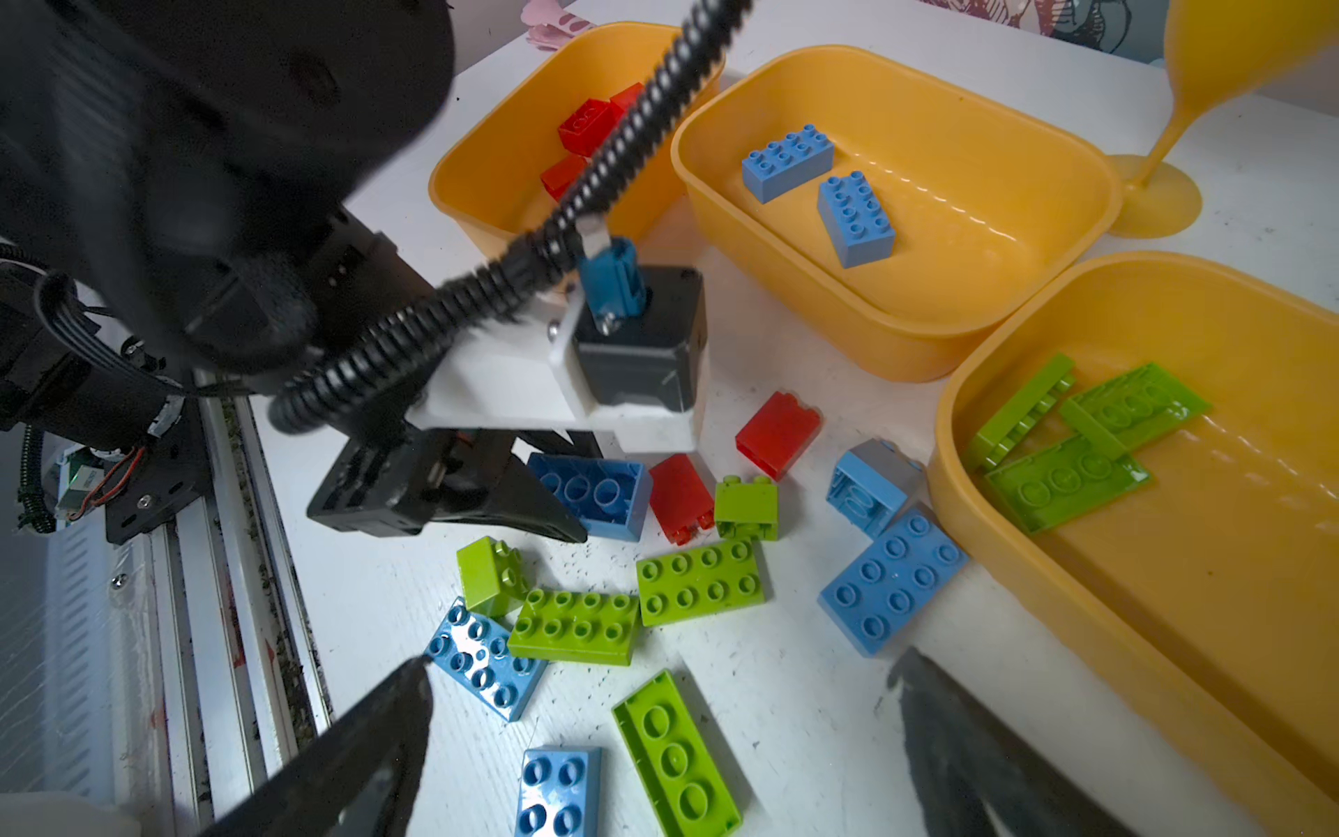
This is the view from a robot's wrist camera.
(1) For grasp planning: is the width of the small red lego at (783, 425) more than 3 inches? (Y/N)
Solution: N
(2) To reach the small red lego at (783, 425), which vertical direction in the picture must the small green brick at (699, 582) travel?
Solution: up
